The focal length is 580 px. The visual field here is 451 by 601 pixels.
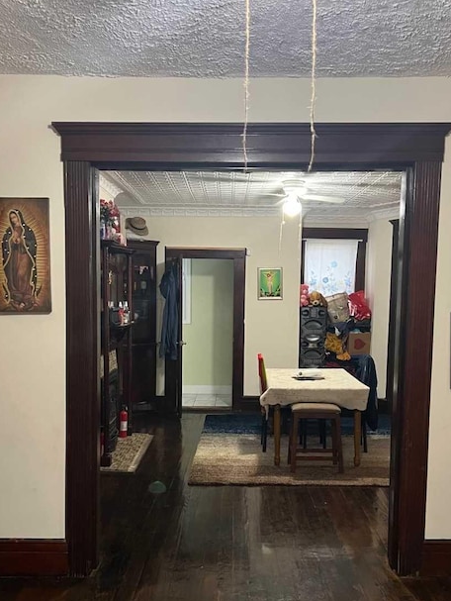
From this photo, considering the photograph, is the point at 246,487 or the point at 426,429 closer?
the point at 426,429

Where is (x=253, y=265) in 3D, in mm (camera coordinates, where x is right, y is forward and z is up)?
(352, 7296, 422)

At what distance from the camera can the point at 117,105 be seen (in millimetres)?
3028

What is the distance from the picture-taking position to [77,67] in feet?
9.51

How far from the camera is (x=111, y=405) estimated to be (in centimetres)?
517

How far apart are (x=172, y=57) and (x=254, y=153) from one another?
60 cm

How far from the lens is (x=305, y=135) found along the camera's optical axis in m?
3.01

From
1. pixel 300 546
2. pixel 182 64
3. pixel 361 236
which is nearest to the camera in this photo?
pixel 182 64

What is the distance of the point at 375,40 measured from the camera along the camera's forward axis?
2.57 m

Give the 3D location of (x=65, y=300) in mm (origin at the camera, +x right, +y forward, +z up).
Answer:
(-824, 3010, -3)

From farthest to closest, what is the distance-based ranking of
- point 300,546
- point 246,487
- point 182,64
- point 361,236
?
point 361,236 > point 246,487 > point 300,546 > point 182,64

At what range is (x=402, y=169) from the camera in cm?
304

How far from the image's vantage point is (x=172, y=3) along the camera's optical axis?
89.1 inches

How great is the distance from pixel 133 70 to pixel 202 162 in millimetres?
541

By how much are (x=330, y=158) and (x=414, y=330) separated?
978 millimetres

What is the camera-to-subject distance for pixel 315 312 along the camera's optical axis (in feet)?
23.6

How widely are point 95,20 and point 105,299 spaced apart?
9.02ft

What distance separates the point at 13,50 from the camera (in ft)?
8.93

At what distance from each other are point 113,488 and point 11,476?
1510 mm

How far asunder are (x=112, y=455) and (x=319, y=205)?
3.67 meters

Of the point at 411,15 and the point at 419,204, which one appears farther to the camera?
the point at 419,204

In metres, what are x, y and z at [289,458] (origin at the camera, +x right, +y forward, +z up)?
(0.55, 4.92, -1.37)

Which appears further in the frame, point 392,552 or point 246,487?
point 246,487
